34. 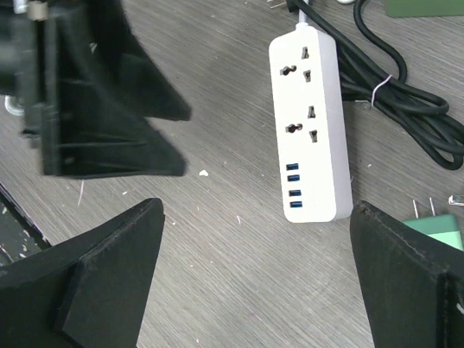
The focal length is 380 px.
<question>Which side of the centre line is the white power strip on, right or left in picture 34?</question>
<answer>right</answer>
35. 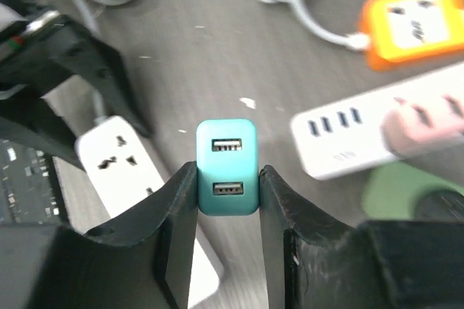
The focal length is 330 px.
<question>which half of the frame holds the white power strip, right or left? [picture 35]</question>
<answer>left</answer>
